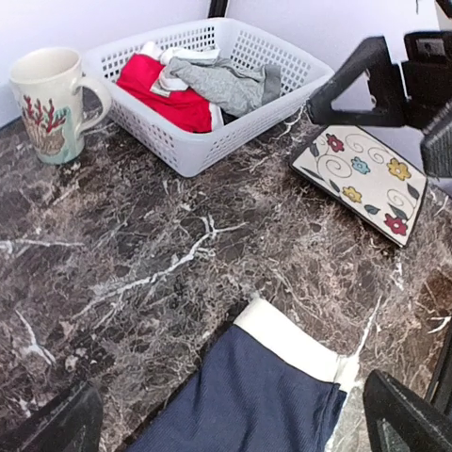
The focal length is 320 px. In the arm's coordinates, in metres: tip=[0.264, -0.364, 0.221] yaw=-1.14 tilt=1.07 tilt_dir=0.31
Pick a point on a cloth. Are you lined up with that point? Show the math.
Cloth: pixel (266, 390)
Where the gripper would land if lowered straight down: (187, 420)
Error right in the picture ≈ 0.074 m
Error up in the picture ≈ 0.030 m
Picture right, in the arm's axes = (cos(yaw), sin(yaw)) = (cos(-1.14), sin(-1.14)) = (0.418, -0.909)
Picture up, in the arm's axes = (-sin(yaw), cos(yaw)) = (0.909, 0.418)
Move = error right × picture right + error up × picture up = 0.074 × (0.418, -0.909) + 0.030 × (0.909, 0.418) = (0.058, -0.055) m
Target = tip + move = (0.264, -0.364) + (0.058, -0.055) = (0.322, -0.419) m
Length of the move = √(0.058² + (-0.055)²) = 0.080 m
Lined up (within 0.02 m)? 0.080 ≥ 0.02, so no
